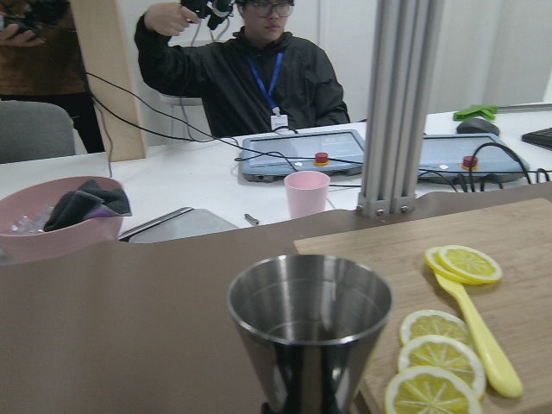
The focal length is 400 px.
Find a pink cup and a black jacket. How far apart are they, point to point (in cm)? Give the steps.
Pink cup: at (306, 191), depth ≈ 64.3 cm
Black jacket: at (250, 78), depth ≈ 135.1 cm
Gap in the image plane ≈ 43.6 cm
Depth gap = 135.1 − 64.3 = 70.8 cm
Distance = √(gap in the image plane² + depth gap²) = √(43.6² + 70.8²) = 83.1 cm
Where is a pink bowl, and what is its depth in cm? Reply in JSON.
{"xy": [73, 242], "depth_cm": 55.1}
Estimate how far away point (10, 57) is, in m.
1.187
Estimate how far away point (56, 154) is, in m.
1.119
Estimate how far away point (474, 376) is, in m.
0.271
